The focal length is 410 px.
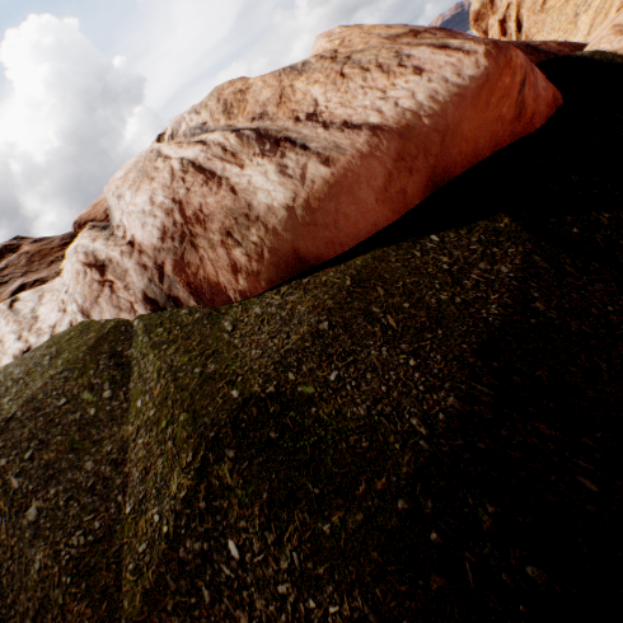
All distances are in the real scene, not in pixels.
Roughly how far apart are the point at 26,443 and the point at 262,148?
3771mm

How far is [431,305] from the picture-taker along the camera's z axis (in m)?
3.39

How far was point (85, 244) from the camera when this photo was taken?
4.64 meters

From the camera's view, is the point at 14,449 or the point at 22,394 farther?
the point at 22,394

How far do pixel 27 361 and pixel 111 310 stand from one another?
918 millimetres

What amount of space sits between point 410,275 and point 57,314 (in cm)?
385

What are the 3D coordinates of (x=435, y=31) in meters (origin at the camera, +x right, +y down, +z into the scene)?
(1.77, -4.03, 5.69)

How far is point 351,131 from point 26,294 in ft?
15.6

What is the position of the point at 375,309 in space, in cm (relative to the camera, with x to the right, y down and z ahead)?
(53, -3, 344)

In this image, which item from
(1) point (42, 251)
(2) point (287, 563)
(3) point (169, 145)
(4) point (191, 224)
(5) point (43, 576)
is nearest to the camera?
(2) point (287, 563)

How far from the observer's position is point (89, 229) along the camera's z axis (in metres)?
5.06

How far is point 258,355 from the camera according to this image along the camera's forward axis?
129 inches

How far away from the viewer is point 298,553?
2.45m

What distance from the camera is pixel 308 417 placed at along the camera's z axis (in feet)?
9.54

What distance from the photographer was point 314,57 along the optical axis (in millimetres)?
6162

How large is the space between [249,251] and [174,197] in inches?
50.7

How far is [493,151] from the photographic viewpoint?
15.2 feet

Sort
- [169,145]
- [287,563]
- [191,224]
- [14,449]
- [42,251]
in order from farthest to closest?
[42,251]
[169,145]
[191,224]
[14,449]
[287,563]

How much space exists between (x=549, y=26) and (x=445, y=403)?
38.3 m

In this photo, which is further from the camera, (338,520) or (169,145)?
(169,145)

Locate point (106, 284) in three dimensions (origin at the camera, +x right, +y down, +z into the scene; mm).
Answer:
(-2217, -307, 4234)

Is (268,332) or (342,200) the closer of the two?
(268,332)

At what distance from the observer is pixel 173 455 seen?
2898 millimetres
